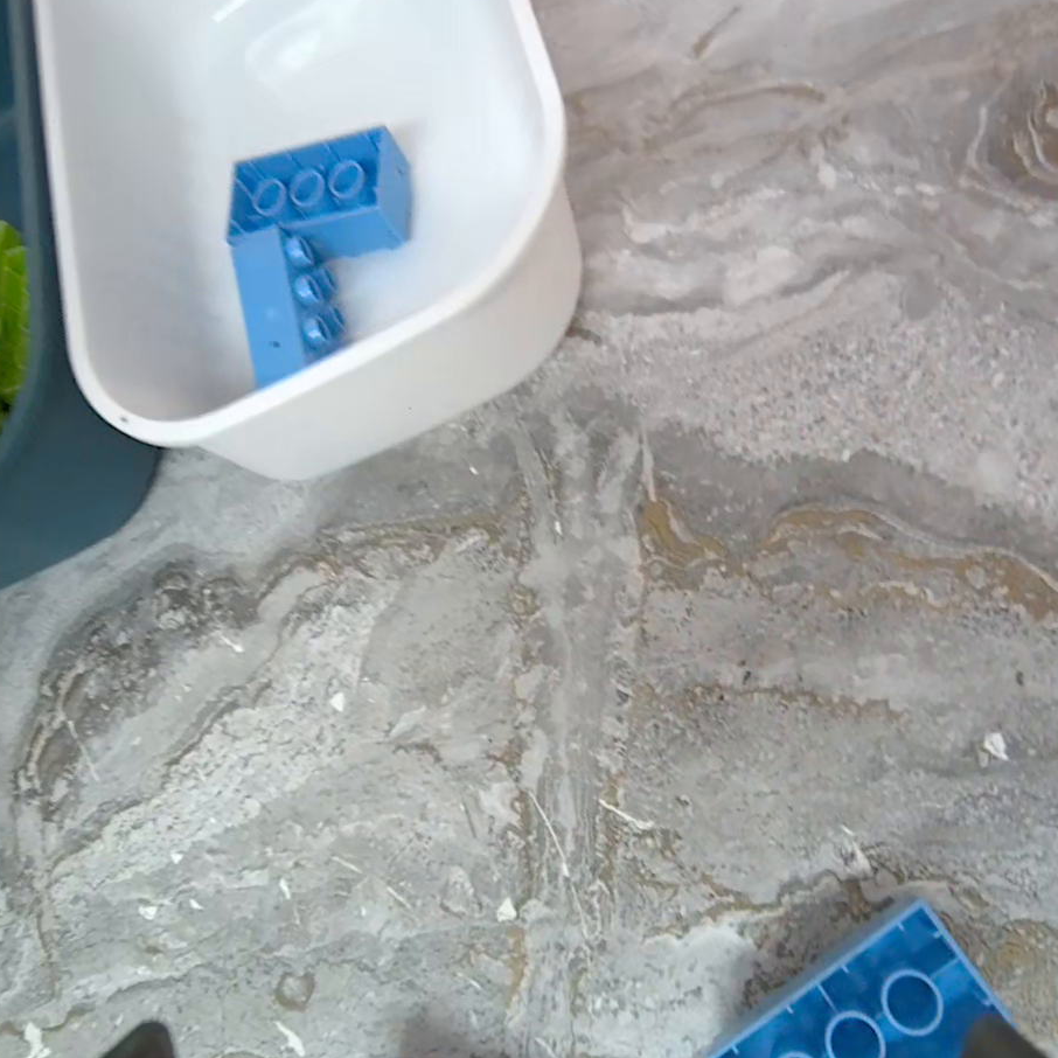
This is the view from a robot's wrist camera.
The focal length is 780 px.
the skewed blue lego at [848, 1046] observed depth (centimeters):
18.8
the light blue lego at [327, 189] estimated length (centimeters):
7.1
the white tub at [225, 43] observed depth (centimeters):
33.9
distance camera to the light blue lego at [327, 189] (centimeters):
28.1
